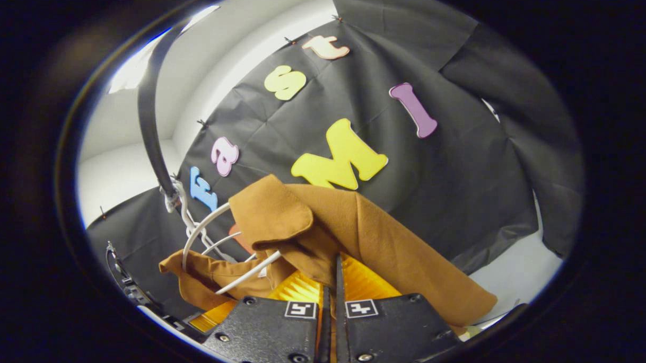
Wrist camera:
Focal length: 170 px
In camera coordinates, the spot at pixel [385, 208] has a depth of 69.5 centimeters.
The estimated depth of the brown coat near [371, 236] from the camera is 14.7 centimeters.
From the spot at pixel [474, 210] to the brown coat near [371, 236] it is 89.6 centimeters.
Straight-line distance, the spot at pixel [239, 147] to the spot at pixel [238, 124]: 15.4 centimeters.
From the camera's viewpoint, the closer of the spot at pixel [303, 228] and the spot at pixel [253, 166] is the spot at pixel [303, 228].
